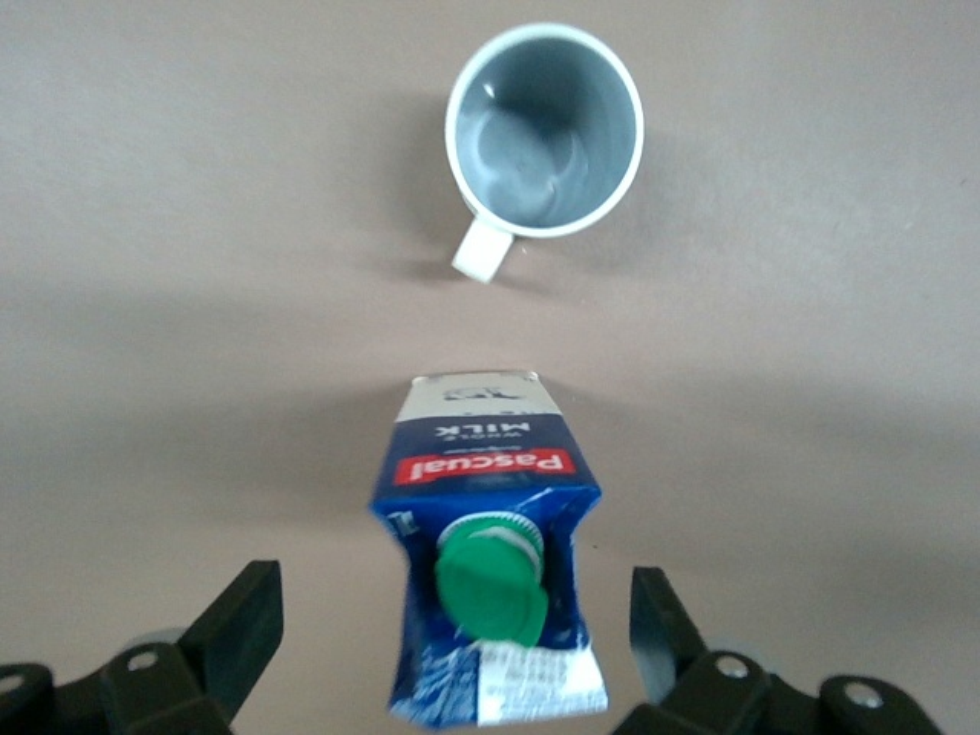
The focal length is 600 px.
[INFO] the green cap distance along gripper axis: 0.008 metres
[INFO] the green cap offset left or right of the fingertips: right by 0.010 metres
[INFO] Wrist image vertical direction from the gripper axis for the green cap: up
